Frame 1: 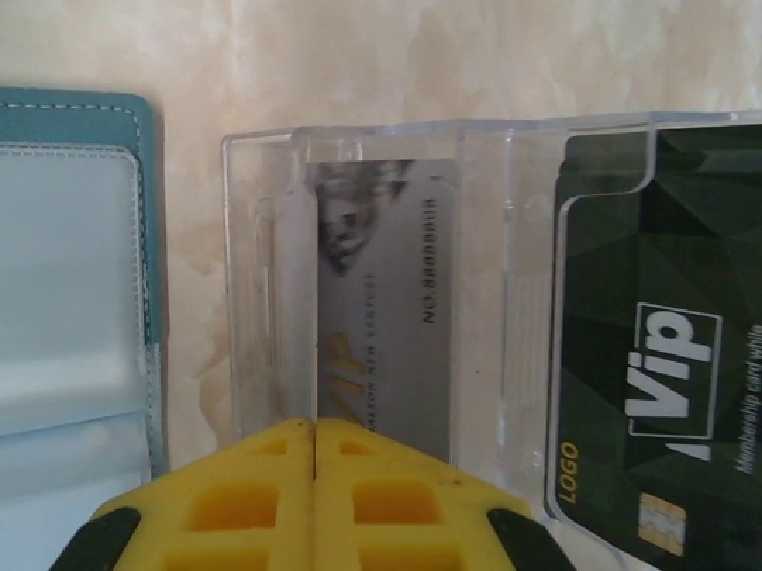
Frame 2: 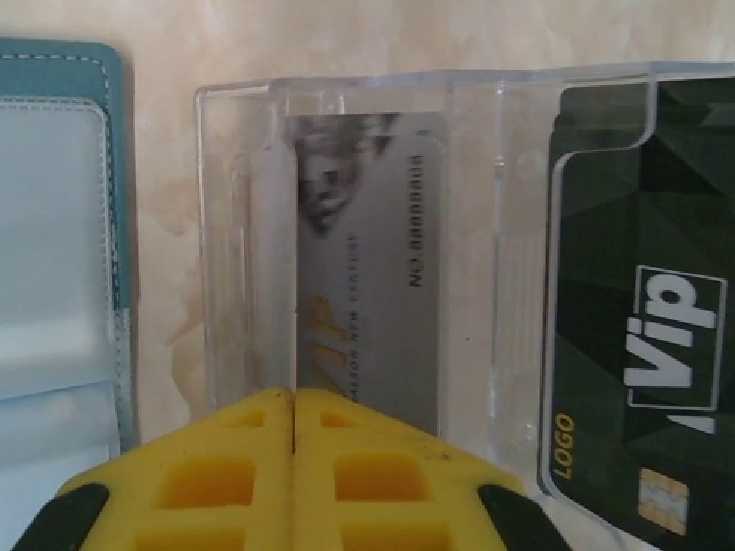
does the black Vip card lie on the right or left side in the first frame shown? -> right
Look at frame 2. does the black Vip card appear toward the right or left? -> right
